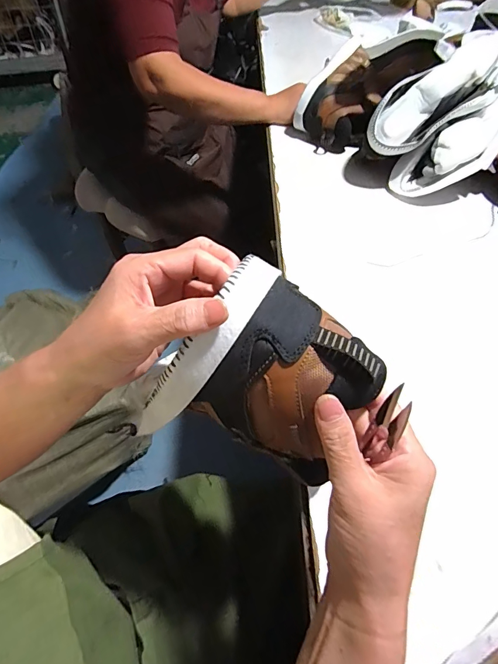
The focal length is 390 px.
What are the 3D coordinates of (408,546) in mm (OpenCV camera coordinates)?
(86, 115, 223)

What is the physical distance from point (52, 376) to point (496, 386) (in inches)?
19.90

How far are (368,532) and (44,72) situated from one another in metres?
2.923

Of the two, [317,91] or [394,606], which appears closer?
[394,606]

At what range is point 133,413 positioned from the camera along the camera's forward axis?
2.926ft

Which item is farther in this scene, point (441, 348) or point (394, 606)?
point (441, 348)

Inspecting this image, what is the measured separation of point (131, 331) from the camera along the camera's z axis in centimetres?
21.1

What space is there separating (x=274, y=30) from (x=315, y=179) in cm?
73.8

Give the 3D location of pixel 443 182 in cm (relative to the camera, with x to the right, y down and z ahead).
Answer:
(32.1, -24.7, 63.5)

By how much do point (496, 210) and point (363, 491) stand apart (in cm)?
64.1

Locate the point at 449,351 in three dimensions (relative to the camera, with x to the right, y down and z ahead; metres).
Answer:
(0.263, 0.024, 0.520)

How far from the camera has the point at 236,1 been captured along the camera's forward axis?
104.4 cm

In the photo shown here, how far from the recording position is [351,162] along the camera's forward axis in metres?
0.724

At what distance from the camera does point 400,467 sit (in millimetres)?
231

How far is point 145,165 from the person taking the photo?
995 millimetres

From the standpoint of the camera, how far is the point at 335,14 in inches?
43.56

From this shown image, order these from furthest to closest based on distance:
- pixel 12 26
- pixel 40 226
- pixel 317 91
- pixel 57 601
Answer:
pixel 12 26
pixel 40 226
pixel 317 91
pixel 57 601

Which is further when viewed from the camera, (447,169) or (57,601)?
(447,169)

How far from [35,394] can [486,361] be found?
0.519 meters

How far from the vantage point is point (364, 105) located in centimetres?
70.2

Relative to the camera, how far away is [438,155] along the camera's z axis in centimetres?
62.5

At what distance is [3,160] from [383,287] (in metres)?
2.094

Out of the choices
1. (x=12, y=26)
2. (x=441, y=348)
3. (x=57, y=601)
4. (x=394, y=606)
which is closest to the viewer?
(x=394, y=606)
